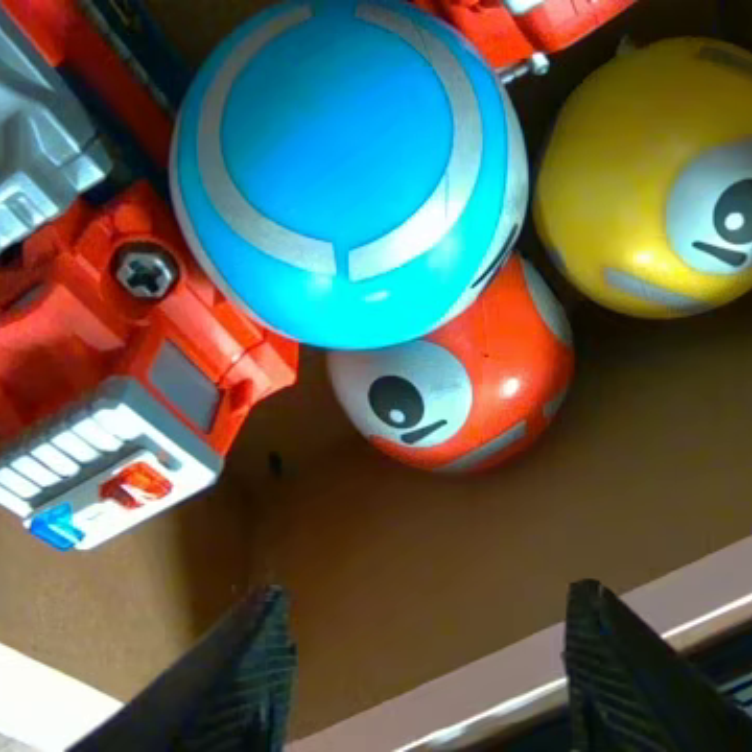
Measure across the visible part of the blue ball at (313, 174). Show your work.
Physical size ≈ 5.4 cm
Opposite edges: (172, 174), (527, 174)
Apparent size = 527 - 172 = 355 px
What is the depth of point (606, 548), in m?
0.150
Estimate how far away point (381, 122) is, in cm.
9.3
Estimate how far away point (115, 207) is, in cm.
11.4
